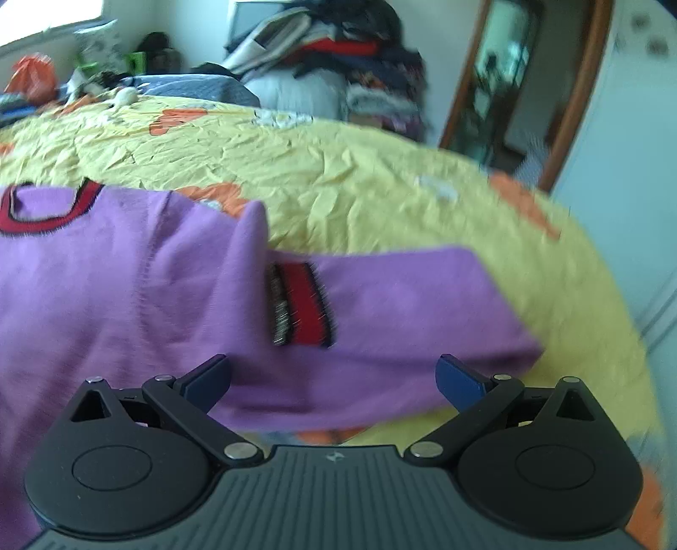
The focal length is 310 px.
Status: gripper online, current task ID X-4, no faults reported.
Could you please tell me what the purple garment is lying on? It is lying on a yellow bedspread with orange patterns.
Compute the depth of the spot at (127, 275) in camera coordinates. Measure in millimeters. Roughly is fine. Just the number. 188
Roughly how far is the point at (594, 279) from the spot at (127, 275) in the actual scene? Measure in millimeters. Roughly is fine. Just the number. 483
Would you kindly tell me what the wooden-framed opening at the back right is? A doorway
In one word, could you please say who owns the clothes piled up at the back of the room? Unknown
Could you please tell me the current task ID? The task ID is X-4.
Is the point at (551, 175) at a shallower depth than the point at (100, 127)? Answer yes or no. no
